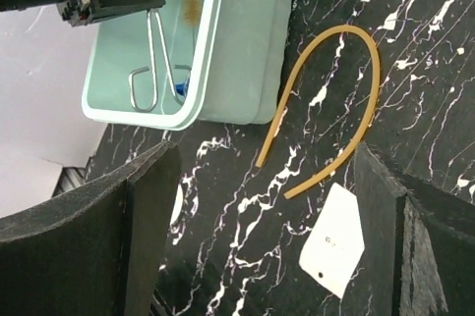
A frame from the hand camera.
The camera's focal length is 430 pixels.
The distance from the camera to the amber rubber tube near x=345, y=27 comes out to 46.6 cm.
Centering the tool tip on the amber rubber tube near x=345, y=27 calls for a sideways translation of 7.6 cm right.
